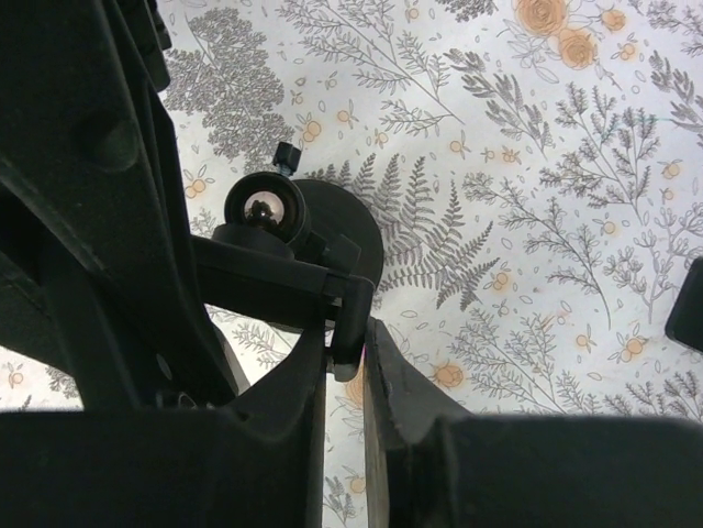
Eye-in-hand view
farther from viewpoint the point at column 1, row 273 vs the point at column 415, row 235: point at column 415, row 235
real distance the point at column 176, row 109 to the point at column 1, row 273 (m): 0.317
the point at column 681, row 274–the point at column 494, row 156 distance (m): 0.174
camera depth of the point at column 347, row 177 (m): 0.360
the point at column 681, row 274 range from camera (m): 0.369
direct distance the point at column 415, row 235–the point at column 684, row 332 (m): 0.219
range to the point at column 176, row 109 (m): 0.355
